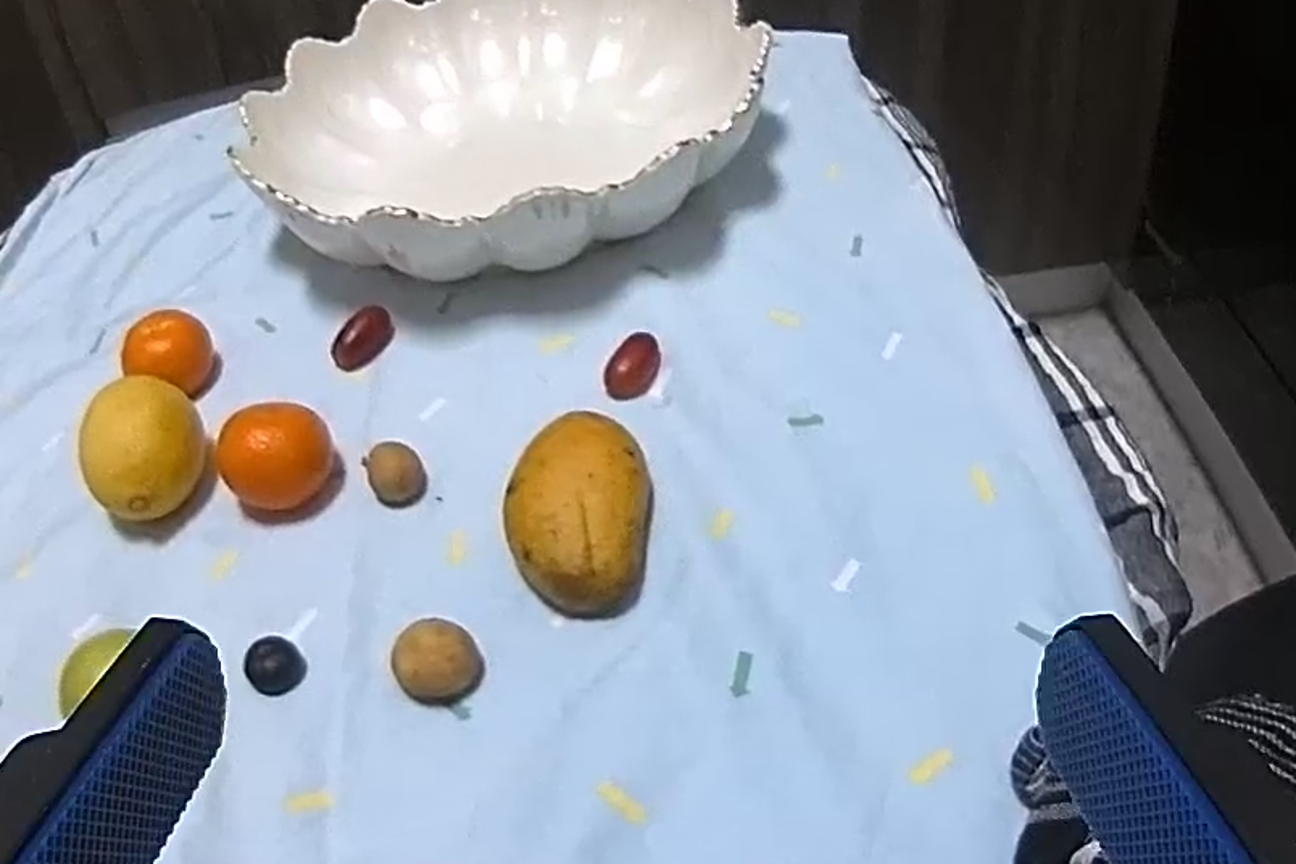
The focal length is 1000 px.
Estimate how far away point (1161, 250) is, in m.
0.91
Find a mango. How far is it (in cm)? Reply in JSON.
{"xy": [576, 510], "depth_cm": 32.4}
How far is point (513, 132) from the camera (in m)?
0.57
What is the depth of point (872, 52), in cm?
83.6
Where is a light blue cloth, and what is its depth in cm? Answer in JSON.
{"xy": [777, 676], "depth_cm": 29.5}
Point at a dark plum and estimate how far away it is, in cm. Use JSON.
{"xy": [274, 663], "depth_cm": 30.8}
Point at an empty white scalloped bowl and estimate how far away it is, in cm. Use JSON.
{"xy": [511, 126], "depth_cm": 57.4}
